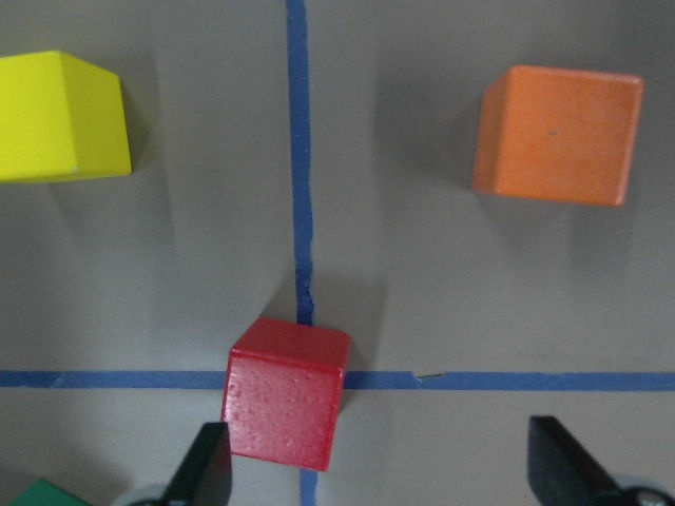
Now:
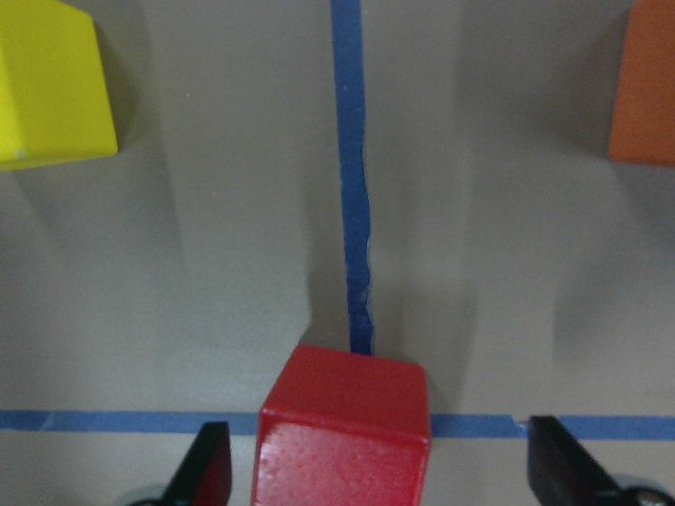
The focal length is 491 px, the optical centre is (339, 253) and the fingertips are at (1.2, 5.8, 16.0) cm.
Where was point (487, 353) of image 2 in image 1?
[394, 326]
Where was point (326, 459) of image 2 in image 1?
[274, 383]
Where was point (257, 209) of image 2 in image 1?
[232, 217]
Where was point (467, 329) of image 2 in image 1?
[380, 308]
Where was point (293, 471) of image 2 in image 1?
[252, 393]
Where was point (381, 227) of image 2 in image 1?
[320, 232]
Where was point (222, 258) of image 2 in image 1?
[204, 253]
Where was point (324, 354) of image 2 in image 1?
[277, 323]
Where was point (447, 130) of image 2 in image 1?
[366, 167]
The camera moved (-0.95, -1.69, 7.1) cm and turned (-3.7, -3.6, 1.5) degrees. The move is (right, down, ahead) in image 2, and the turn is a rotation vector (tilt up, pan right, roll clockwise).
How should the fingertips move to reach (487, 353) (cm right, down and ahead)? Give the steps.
In image 1: (394, 326)
Lens distortion: small
With the camera's turn undone = (394, 326) rotated by (3.7, 3.6, -1.5) degrees = (426, 292)
Disparity in x = 426 − 487 = -61 px
Pixels from centre = 426 − 339 = 87 px
Depth = (focal length × move right − pixels from centre × move ahead) / disparity = (491 × (-0.95) − 87 × 7.1) / (-61) = (-466.45 − 617.7) / (-61) = -1084.15 / (-61) = 17.8 cm
Right of the camera = (x − centre x) × depth / focal length = (487 − 339) × 17.8 / 491 = 5.4 cm
Down from the camera = (y − centre y) × depth / focal length = (353 − 253) × 17.8 / 491 = 3.6 cm
From the fingertips = (right, down, depth) − fingertips = (5.4, 3.6, 17.8) − (1.2, 5.8, 16.0) = (4.2, -2.2, 1.8) cm
Between the fingers? no
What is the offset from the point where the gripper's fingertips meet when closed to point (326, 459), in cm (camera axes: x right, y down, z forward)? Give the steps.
In image 1: (274, 383)
Lens distortion: small
With the camera's turn undone = (274, 383) rotated by (3.7, 3.6, -1.5) degrees = (309, 350)
Disparity in y = 350 − 459 = -109 px
Pixels from centre = 350 − 253 = 97 px
Depth = (focal length × move down − pixels from centre × move ahead) / disparity = (491 × (-1.69) − 97 × 7.1) / (-109) = (-829.79 − 688.7) / (-109) = -1518.49 / (-109) = 13.9 cm
Right of the camera = (x − centre x) × depth / focal length = (326 − 339) × 13.9 / 491 = -0.4 cm
Down from the camera = (y − centre y) × depth / focal length = (459 − 253) × 13.9 / 491 = 5.8 cm
From the fingertips = (right, down, depth) − fingertips = (-0.4, 5.8, 13.9) − (1.2, 5.8, 16.0) = (-1.6, 0.0, -2.1) cm
Between the fingers? yes
